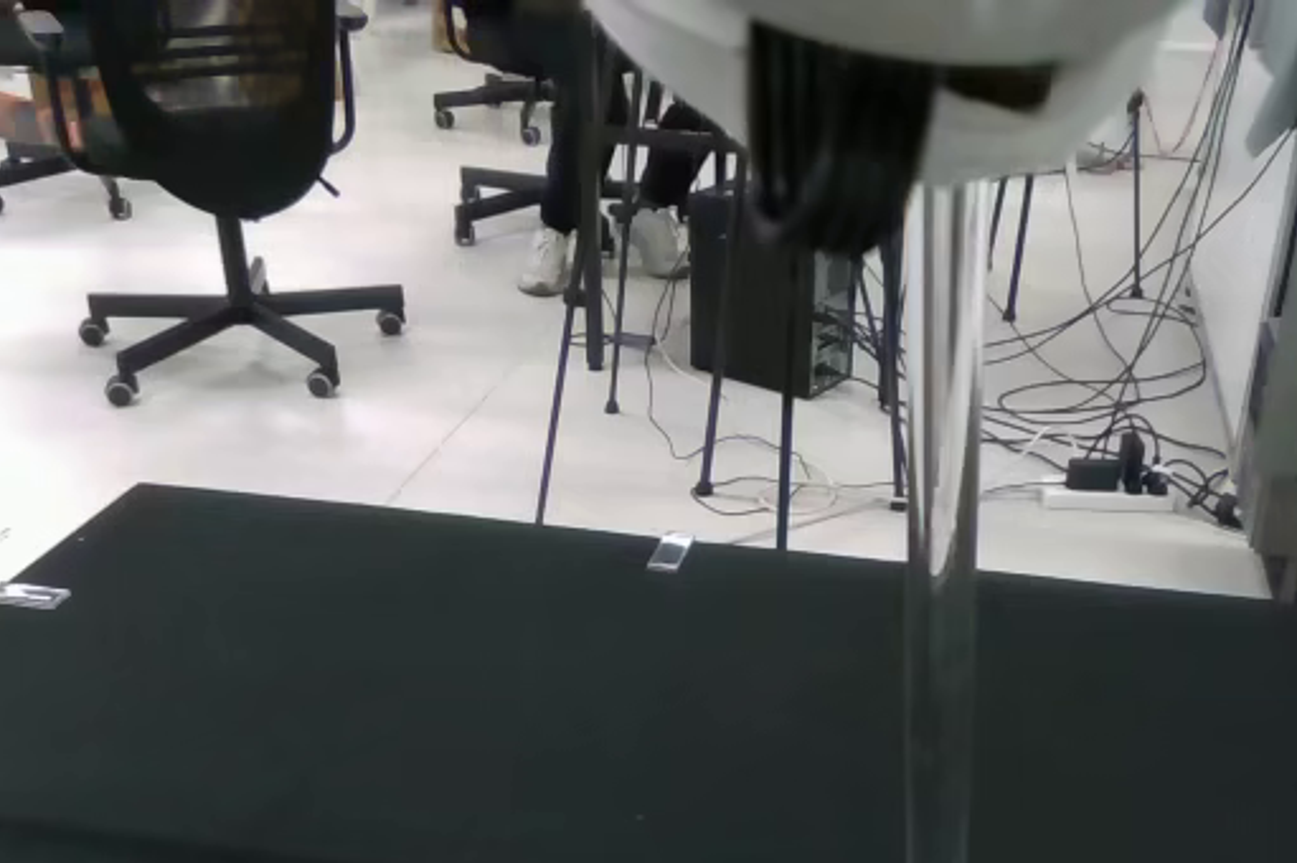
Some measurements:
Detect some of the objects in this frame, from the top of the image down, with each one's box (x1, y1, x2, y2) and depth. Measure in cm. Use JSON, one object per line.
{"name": "black office chair", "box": [20, 0, 406, 406], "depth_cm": 273.0}
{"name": "black computer tower", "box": [688, 188, 855, 399], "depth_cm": 292.2}
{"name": "white power strip", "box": [1041, 487, 1175, 515], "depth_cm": 268.3}

